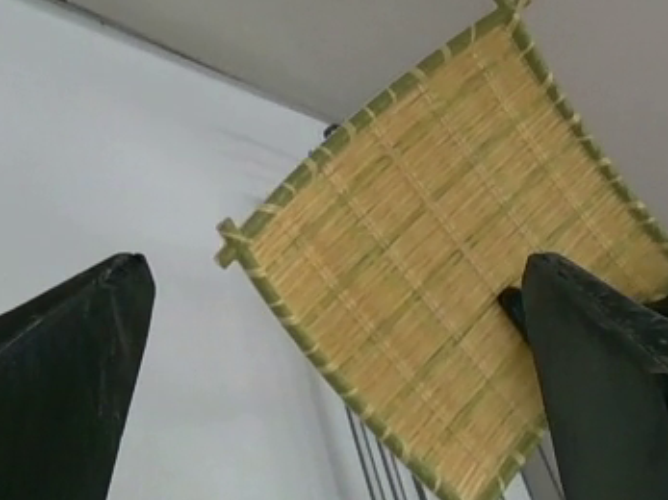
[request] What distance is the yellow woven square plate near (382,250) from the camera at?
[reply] around 39 centimeters
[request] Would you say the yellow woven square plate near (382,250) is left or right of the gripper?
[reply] right
